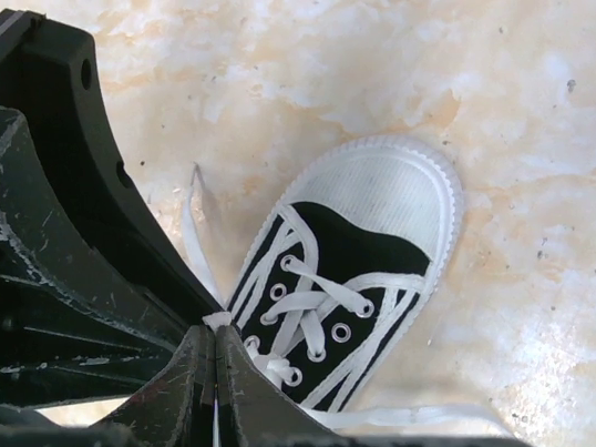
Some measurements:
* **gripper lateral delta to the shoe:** right: 6.2cm
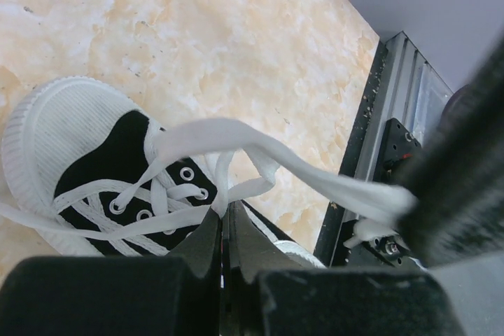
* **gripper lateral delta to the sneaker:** left: 6.3cm
